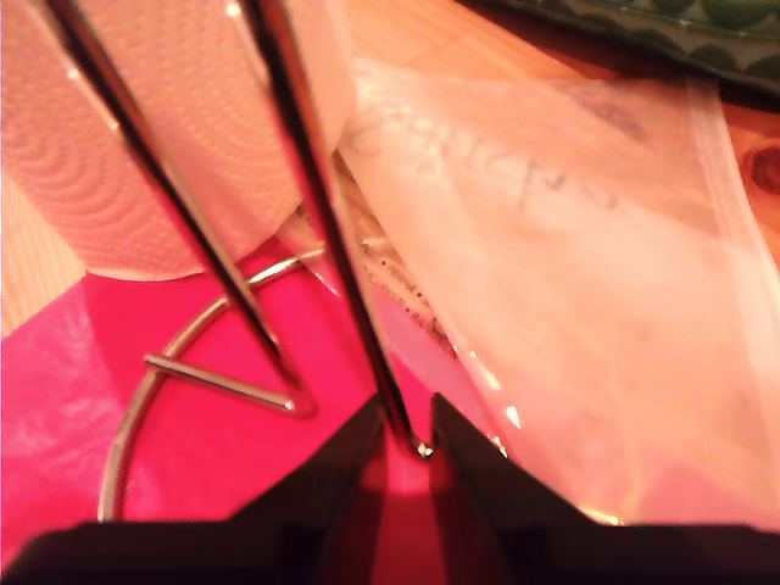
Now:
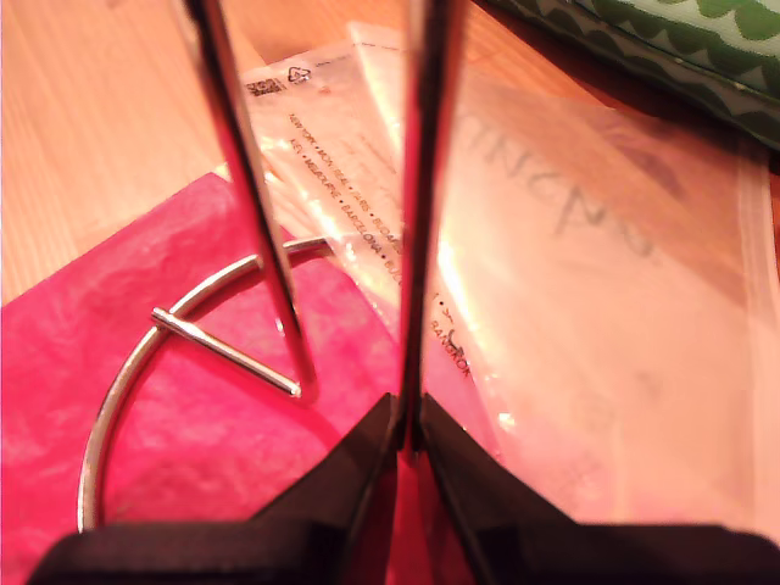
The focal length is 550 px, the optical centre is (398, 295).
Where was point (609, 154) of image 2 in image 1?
[572, 111]
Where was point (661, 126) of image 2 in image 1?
[625, 78]
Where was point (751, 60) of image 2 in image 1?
out of view
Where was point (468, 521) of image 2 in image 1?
on the gripper
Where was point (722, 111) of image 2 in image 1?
[678, 52]
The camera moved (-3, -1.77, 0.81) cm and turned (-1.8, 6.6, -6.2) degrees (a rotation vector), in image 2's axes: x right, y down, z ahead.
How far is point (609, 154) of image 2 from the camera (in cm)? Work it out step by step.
In image 1: (572, 111)
Lens distortion: small
Corrected for the turn = (572, 111) rotated by (1.8, -6.6, 6.2) degrees = (525, 114)
Disparity in x = 525 - 609 = -84 px
Pixels from centre = 525 - 398 = 127 px
Depth = (focal length * move right - pixels from centre * move ahead) / disparity = (550 * (-3) - 127 * 0.81) / (-84) = (-1650 - 102.87) / (-84) = -1752.87 / (-84) = 20.9 cm
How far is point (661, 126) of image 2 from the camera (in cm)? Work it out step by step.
In image 1: (625, 78)
Lens distortion: small
Corrected for the turn = (625, 78) rotated by (1.8, -6.6, 6.2) degrees = (578, 89)
Disparity in x = 578 - 661 = -83 px
Pixels from centre = 578 - 398 = 180 px
Depth = (focal length * move right - pixels from centre * move ahead) / disparity = (550 * (-3) - 180 * 0.81) / (-83) = (-1650 - 145.8) / (-83) = -1795.8 / (-83) = 21.6 cm
